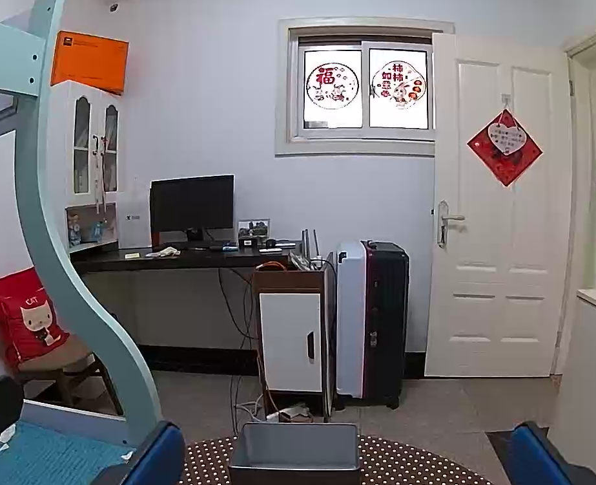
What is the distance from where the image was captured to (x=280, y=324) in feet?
5.69

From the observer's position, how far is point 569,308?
6.531 feet

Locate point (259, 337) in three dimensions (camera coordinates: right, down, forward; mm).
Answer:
(-175, 423, 1760)

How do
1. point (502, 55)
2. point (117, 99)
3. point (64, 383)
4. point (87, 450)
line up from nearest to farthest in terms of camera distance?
point (87, 450) → point (64, 383) → point (502, 55) → point (117, 99)

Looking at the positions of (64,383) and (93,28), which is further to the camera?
(93,28)

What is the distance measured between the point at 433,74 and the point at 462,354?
1.64 metres

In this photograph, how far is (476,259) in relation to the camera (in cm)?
207.2

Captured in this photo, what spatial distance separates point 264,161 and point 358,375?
4.274ft

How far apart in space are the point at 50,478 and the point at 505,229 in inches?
91.00

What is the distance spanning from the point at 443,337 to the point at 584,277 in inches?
38.43

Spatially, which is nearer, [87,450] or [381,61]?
[87,450]

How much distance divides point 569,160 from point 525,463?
2.43m

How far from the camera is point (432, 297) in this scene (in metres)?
2.14

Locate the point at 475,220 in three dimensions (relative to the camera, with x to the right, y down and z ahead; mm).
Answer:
(968, -145, 2054)

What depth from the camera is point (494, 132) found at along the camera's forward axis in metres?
1.99

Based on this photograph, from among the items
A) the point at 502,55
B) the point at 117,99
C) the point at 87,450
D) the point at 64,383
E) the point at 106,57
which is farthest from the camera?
the point at 117,99

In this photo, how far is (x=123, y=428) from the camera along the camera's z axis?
35.12 inches

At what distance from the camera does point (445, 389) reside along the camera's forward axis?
79.63 inches

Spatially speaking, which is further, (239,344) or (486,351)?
(239,344)

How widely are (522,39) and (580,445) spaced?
2.27 meters

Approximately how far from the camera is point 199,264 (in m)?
1.89

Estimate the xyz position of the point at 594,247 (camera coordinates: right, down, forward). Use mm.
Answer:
(1753, -44, 1917)

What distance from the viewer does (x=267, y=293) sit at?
5.643 ft
